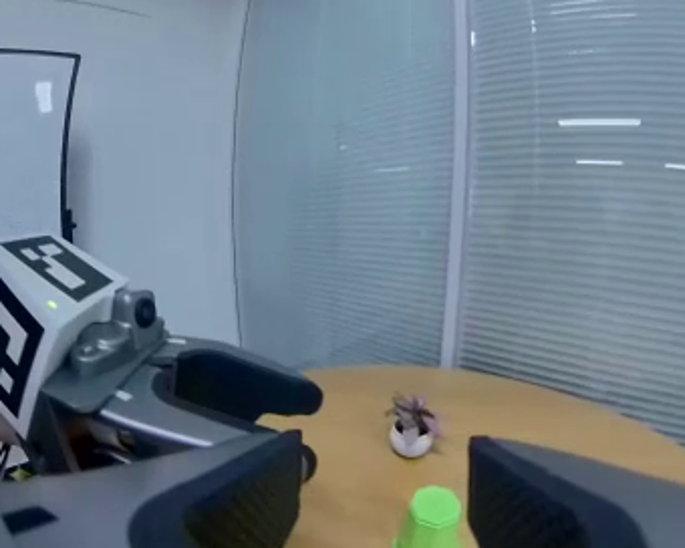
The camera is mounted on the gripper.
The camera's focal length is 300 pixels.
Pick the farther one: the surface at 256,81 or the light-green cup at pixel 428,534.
That's the surface at 256,81.

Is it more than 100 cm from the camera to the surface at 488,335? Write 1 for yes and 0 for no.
0

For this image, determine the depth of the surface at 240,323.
Roughly 146.0 cm from the viewpoint.

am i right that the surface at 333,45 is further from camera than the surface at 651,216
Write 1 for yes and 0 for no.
1

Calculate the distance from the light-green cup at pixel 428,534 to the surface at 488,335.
Around 53.6 cm.

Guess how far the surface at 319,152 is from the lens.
About 98.7 cm from the camera.

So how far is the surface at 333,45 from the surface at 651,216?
104.1 cm or so.

